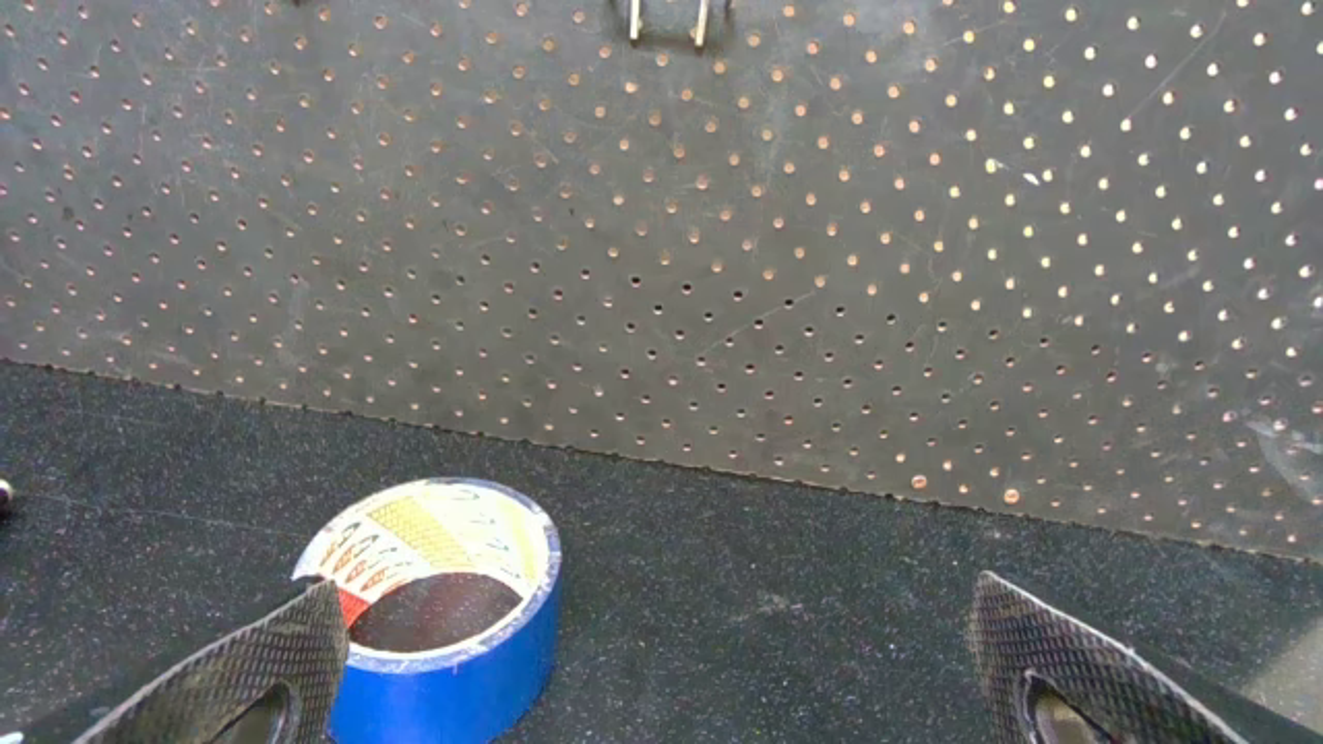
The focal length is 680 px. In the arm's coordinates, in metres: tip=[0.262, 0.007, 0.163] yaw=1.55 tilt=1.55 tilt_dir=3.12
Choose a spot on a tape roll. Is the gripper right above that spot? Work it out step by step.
Tape roll: pixel (439, 554)
Where the gripper would land: below the picture
Offset right in the picture ≈ -0.078 m
Offset up in the picture ≈ 0.140 m
Picture right, in the arm's axes = (cos(yaw), sin(yaw)) = (cos(1.55), sin(1.55)) = (0.021, 1.000)
Picture up, in the arm's axes = (-sin(yaw), cos(yaw)) = (-1.000, 0.021)
Move = offset right × picture right + offset up × picture up = -0.078 × (0.021, 1.000) + 0.140 × (-1.000, 0.021) = (-0.142, -0.075) m
New position = tip + move = (0.262, 0.007) + (-0.142, -0.075) = (0.120, -0.068) m
Length of the move = √((-0.142)² + (-0.075)²) = 0.161 m
Lined up (within 0.02 m)? 0.161 ≥ 0.02, so no
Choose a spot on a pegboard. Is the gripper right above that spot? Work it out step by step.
Pegboard: pixel (883, 249)
Where the gripper would land: below the picture
Offset right in the picture ≈ 0.106 m
Offset up in the picture ≈ 0.239 m
Picture right, in the arm's axes = (cos(yaw), sin(yaw)) = (cos(1.55), sin(1.55)) = (0.021, 1.000)
Picture up, in the arm's axes = (-sin(yaw), cos(yaw)) = (-1.000, 0.021)
Move = offset right × picture right + offset up × picture up = 0.106 × (0.021, 1.000) + 0.239 × (-1.000, 0.021) = (-0.237, 0.111) m
New position = tip + move = (0.262, 0.007) + (-0.237, 0.111) = (0.025, 0.118) m
Length of the move = √((-0.237)² + 0.111²) = 0.262 m
Lined up (within 0.02 m)? 0.262 ≥ 0.02, so no
